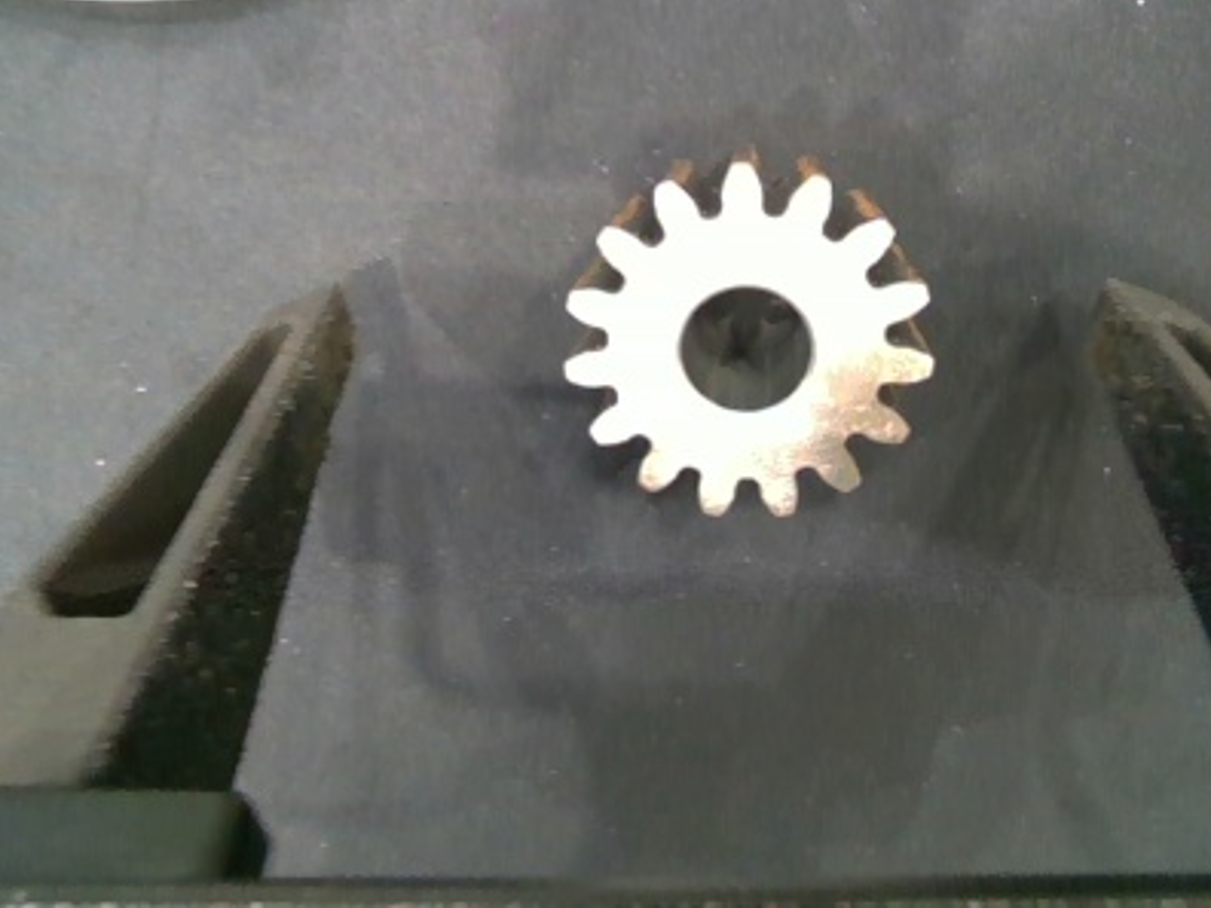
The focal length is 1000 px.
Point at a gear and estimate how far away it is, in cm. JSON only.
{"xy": [726, 252], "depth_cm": 11.1}
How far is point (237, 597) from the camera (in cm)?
9.1
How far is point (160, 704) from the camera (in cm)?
7.6
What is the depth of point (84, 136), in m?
0.14
